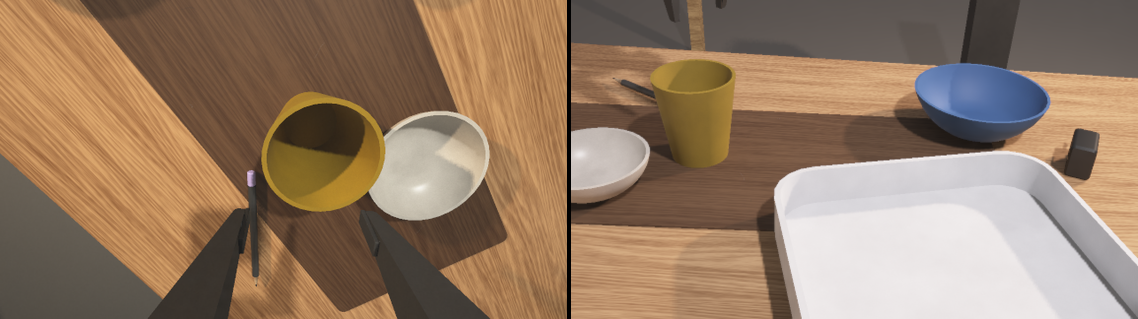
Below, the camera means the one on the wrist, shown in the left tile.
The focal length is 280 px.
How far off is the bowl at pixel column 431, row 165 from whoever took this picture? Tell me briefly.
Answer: 0.251 meters.
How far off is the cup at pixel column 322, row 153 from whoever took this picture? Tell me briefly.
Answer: 0.231 meters.
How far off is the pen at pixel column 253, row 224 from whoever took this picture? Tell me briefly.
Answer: 0.270 meters.
